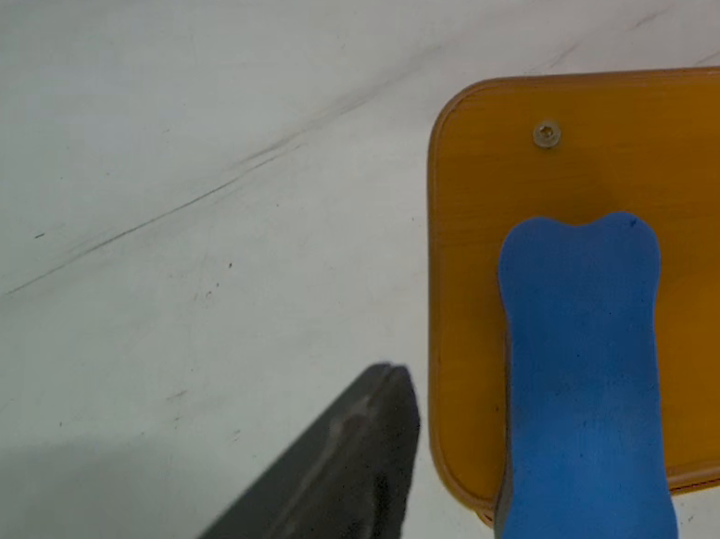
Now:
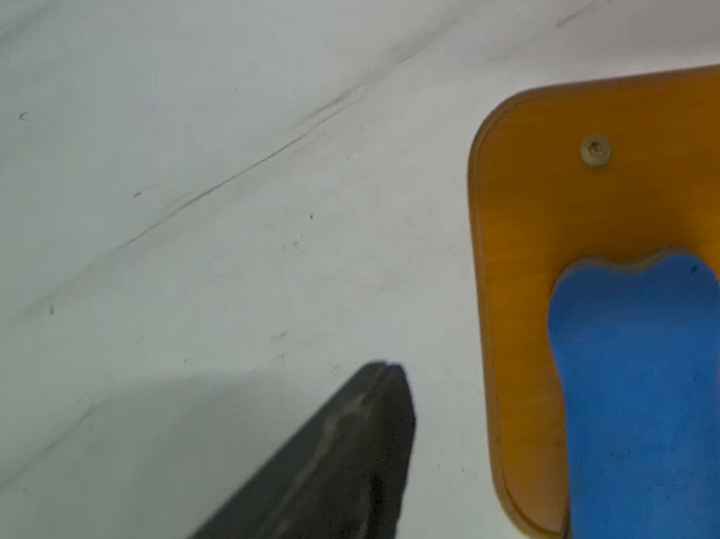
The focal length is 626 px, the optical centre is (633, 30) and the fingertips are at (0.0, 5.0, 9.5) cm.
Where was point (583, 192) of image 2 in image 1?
[534, 170]
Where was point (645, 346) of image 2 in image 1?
[588, 289]
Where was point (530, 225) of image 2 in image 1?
[484, 198]
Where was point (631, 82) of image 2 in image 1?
[581, 78]
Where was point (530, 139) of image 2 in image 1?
[489, 121]
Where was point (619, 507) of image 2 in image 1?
[557, 439]
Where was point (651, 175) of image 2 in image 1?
[596, 159]
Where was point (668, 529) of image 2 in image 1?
[602, 463]
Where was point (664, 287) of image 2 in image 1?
[607, 238]
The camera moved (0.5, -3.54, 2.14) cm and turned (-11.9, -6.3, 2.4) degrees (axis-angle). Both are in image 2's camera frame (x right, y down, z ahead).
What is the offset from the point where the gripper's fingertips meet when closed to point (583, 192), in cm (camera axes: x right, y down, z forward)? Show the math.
In image 1: (534, 170)
Lens distortion: small
Corrected for the turn = (534, 170) rotated by (11.9, 6.3, -2.4) degrees = (608, 39)
Shift in y = 39 − 192 = -153 px
Pixels from centre = 39 − 30 = 9 px
Depth = (focal length × move down − pixels from centre × move ahead) ÷ shift = (626 × (-3.54) − 9 × 2.14) ÷ (-153) = (-2216.04 − 19.26) ÷ (-153) = -2235.3 ÷ (-153) = 14.6 cm
Right of the camera ≈ -1.2 cm
Down from the camera ≈ 3.5 cm
From the fingertips = (right, down, depth) − fingertips = (-1.2, 3.5, 14.6) − (0.0, 5.0, 9.5) = (-1.2, -1.5, 5.1) cm
Between the fingers? no
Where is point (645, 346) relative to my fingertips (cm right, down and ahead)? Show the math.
In image 1: (588, 289)
Lens distortion: small
Corrected for the turn = (588, 289) rotated by (11.9, 6.3, -2.4) degrees = (665, 147)
Shift in y = 147 − 346 = -199 px
Pixels from centre = 147 − 30 = 117 px
Depth = (focal length × move down − pixels from centre × move ahead) ÷ shift = (626 × (-3.54) − 117 × 2.14) ÷ (-199) = (-2216.04 − 250.38) ÷ (-199) = -2466.42 ÷ (-199) = 12.4 cm
Right of the camera ≈ 0.2 cm
Down from the camera ≈ 5.9 cm
From the fingertips = (right, down, depth) − fingertips = (0.2, 5.9, 12.4) − (0.0, 5.0, 9.5) = (0.2, 0.9, 2.9) cm
Between the fingers? no
